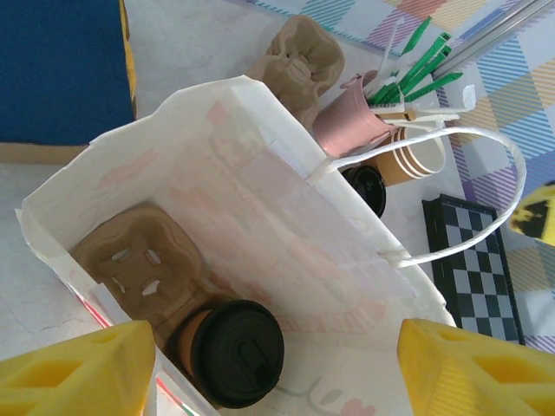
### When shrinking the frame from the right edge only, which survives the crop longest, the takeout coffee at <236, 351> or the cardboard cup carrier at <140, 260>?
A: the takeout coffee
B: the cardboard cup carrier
B

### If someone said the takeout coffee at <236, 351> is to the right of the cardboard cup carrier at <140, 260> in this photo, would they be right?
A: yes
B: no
A

